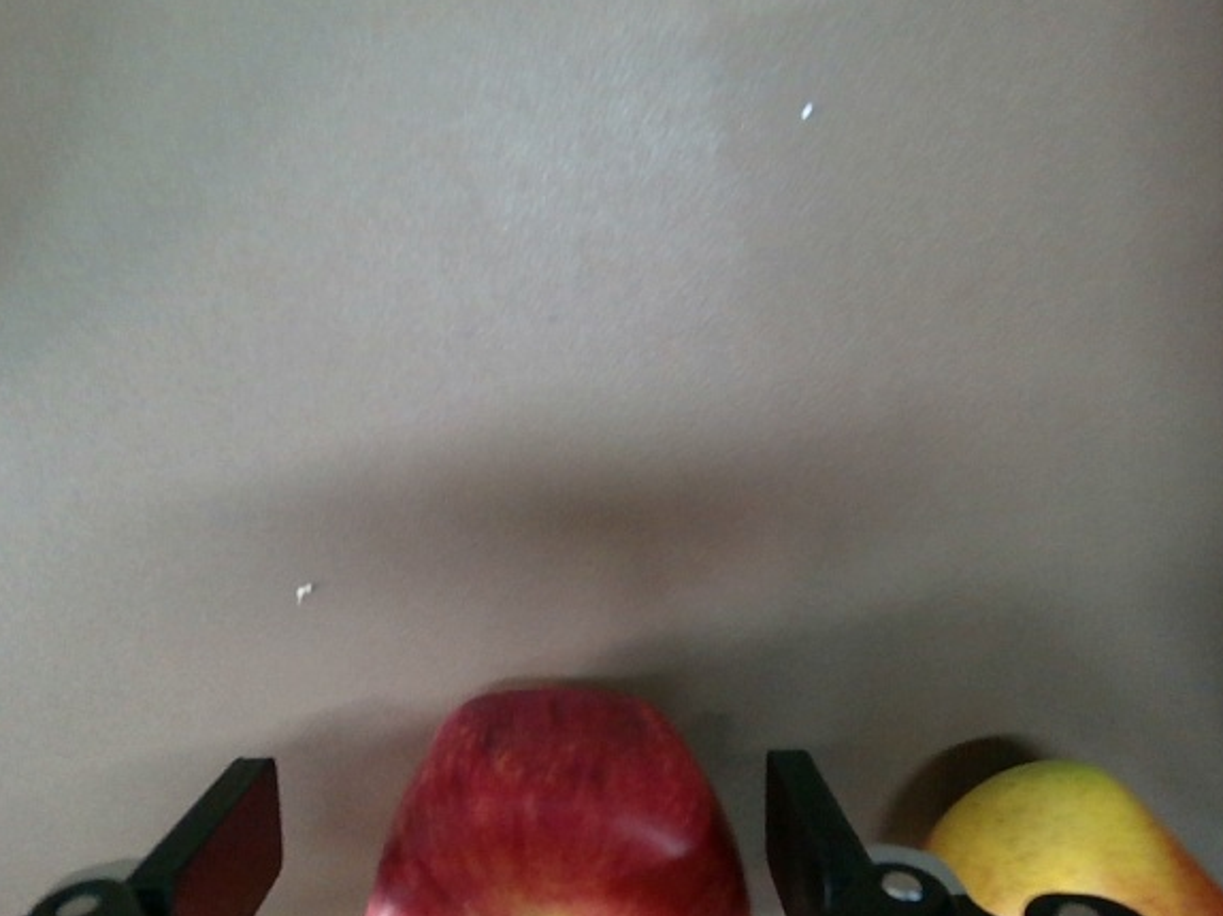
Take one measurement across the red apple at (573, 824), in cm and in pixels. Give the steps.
Physical span ≈ 5.5 cm
Endpoints: (393, 824), (727, 824)
Apparent span = 727 - 393 = 334 px
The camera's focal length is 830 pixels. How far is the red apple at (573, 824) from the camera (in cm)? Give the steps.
Distance = focal length × physical span / apparent span = 830 × 5.5 / 334 = 13.7 cm
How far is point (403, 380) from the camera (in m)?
0.17
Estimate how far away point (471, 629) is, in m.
0.18
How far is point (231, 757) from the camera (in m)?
0.18
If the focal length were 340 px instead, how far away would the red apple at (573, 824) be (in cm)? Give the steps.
Distance = focal length × physical span / apparent span = 340 × 5.5 / 334 = 5.6 cm
